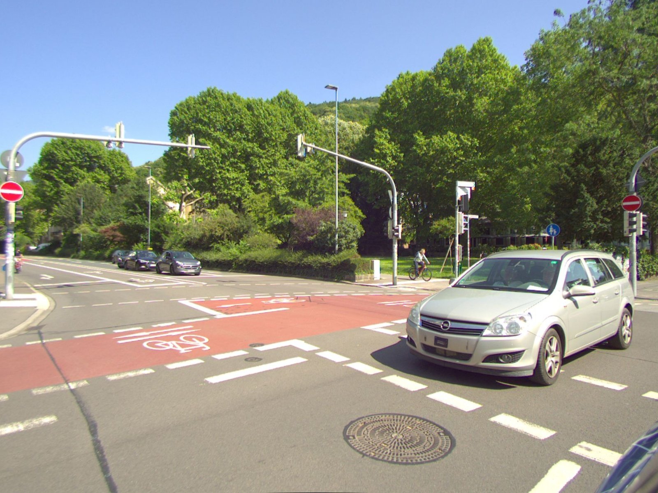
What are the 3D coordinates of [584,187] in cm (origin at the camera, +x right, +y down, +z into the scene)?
(1271, -285, 2069)

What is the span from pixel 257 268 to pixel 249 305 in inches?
698

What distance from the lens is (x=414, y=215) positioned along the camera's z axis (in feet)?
229

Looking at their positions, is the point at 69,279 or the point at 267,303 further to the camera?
the point at 69,279

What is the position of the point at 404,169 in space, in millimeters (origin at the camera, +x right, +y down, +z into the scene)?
(12682, -12585, 69232)

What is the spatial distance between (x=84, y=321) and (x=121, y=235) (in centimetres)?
4762

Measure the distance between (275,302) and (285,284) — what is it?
6.66 m

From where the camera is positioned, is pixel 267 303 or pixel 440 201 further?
pixel 440 201

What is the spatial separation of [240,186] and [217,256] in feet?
129

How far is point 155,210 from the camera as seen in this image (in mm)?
49741

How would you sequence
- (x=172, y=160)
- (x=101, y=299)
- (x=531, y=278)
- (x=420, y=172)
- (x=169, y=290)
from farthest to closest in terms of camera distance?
(x=172, y=160) → (x=420, y=172) → (x=169, y=290) → (x=101, y=299) → (x=531, y=278)

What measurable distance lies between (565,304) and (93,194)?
7857cm

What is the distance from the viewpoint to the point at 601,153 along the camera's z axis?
20.8 m

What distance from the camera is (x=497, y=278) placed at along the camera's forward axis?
6381 millimetres

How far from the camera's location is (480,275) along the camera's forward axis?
249 inches

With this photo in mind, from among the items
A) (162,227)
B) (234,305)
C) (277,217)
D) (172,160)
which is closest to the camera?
(234,305)

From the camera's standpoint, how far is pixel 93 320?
29.1 feet

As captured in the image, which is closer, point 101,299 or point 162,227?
point 101,299

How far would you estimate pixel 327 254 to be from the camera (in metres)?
23.6

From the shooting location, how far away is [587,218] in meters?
20.2

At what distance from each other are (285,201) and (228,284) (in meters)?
20.7

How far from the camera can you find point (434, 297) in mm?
5475

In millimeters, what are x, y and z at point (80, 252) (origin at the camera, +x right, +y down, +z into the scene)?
(-40069, 868, 64667)
